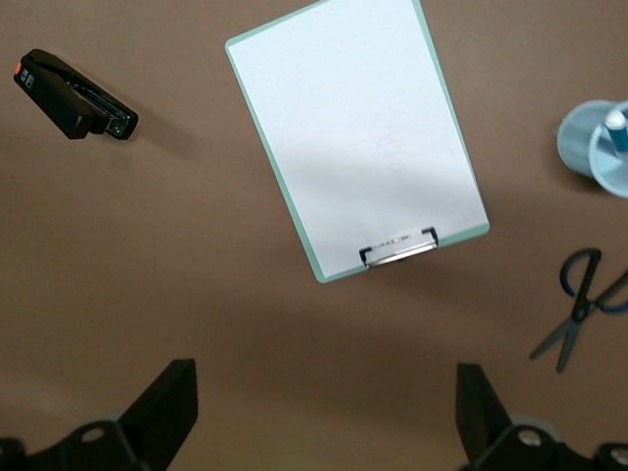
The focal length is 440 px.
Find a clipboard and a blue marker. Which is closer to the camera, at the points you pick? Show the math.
Clipboard: pixel (340, 78), depth ≈ 50.1 cm
Blue marker: pixel (614, 121), depth ≈ 37.6 cm
Compare the depths: 37.6 < 50.1
Closer to the camera: blue marker
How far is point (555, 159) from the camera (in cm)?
49.8
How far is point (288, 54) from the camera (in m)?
0.502
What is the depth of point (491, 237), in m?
0.524
